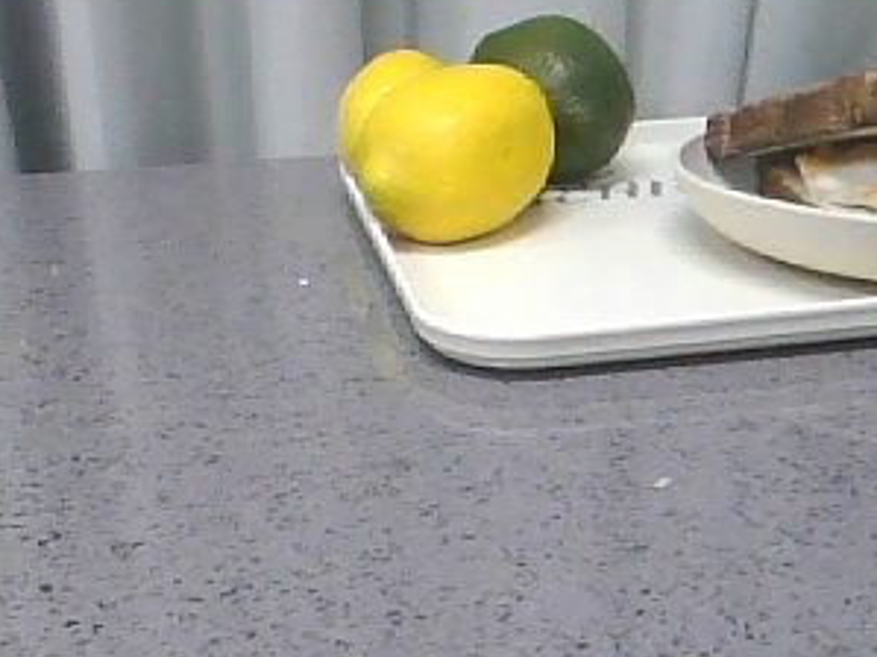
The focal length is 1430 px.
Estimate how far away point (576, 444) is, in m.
0.371
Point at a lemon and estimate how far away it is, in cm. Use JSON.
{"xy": [456, 142], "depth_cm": 51.2}
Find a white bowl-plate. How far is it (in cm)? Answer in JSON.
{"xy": [834, 241], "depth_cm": 45.0}
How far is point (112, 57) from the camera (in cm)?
69.4
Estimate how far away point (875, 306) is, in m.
0.422
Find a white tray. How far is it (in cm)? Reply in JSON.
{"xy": [605, 271], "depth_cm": 50.4}
